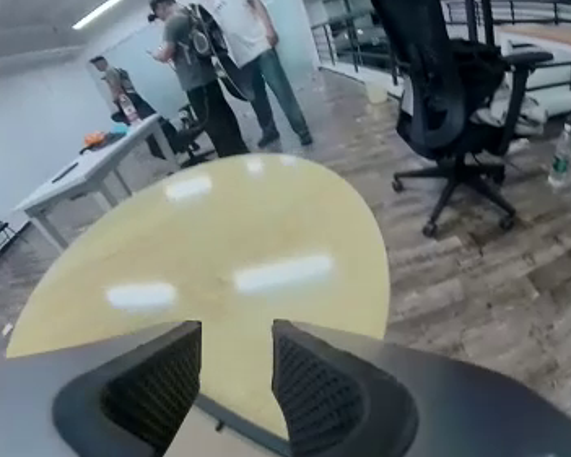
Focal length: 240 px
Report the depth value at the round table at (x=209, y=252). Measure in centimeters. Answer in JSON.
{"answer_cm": 32.1}

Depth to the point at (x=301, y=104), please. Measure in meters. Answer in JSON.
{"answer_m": 3.200}

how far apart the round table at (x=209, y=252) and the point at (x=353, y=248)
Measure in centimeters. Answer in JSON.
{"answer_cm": 18.3}

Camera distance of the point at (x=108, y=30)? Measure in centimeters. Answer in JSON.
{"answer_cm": 365.2}

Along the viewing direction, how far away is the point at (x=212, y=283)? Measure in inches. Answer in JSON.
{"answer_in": 11.0}

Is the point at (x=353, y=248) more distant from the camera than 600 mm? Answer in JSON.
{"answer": false}

